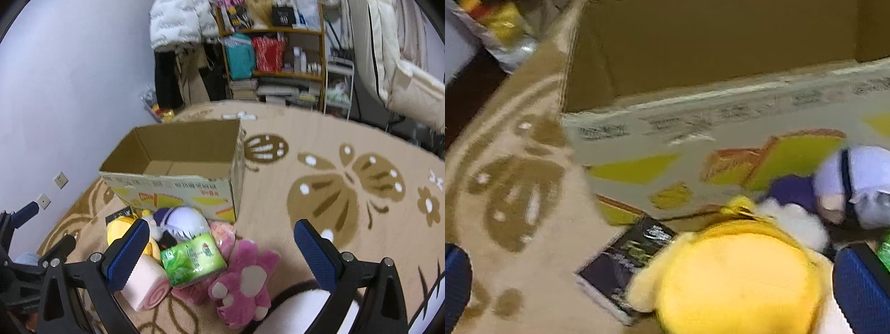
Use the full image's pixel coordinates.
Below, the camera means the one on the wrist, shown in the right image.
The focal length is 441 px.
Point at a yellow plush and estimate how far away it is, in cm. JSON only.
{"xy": [738, 298], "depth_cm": 20.4}
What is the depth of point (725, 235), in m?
0.22
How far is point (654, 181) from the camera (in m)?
0.28
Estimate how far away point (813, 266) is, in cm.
21.5
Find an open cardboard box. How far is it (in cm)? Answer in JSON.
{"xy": [759, 112], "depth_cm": 24.0}
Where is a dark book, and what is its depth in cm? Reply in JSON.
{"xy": [624, 263], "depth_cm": 26.4}
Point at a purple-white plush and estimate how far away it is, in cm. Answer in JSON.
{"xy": [866, 181], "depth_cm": 22.5}
